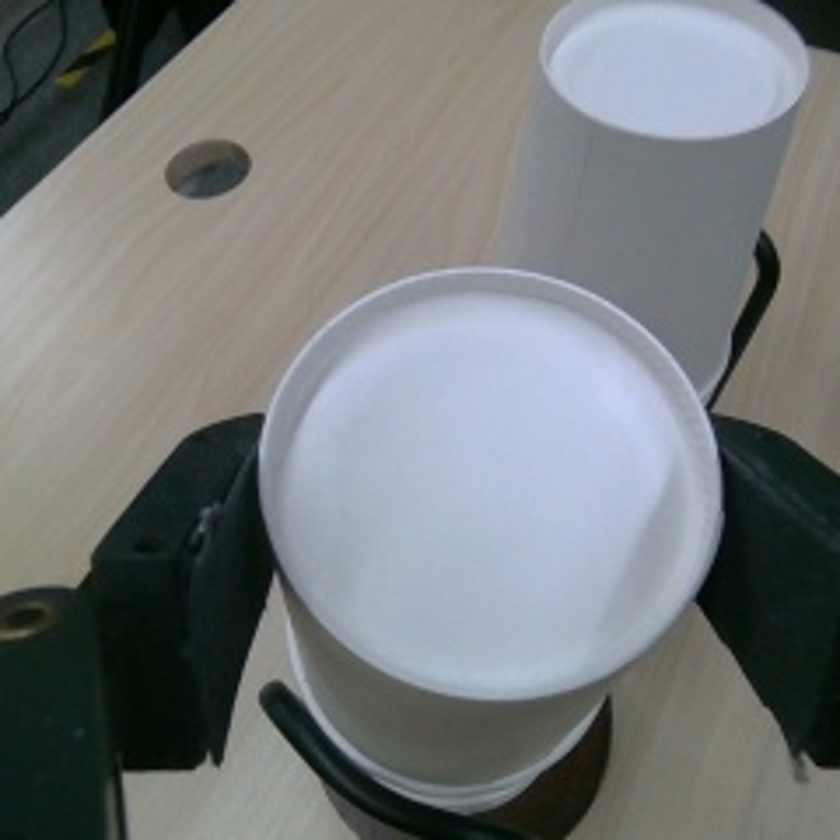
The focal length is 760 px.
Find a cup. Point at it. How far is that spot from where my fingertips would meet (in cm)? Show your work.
Where the fingertips would meet: at (471, 471), depth: about 11.4 cm
Cup: at (670, 85), depth: about 14.8 cm
Ahead = object depth - fingertip depth = 14.8 - 11.4 = 3.4 cm
Right of the fingertips: about 4.2 cm
Down from the fingertips: about -7.3 cm
Straight-line distance = sqrt(ahead^2 + right^2 + down^2) = sqrt(3.4^2 + 4.2^2 + (-7.3)^2) = 9.1 cm
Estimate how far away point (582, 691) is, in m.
0.079
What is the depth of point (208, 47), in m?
0.498
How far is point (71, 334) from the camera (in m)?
0.380
